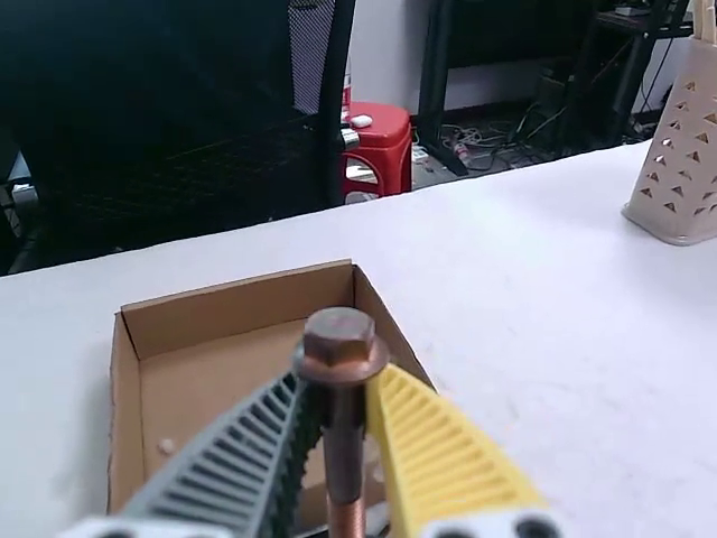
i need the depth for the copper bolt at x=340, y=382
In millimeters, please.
110 mm
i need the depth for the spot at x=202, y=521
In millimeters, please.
82 mm
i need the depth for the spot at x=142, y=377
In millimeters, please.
303 mm
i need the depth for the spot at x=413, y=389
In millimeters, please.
110 mm
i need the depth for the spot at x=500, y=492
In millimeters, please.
86 mm
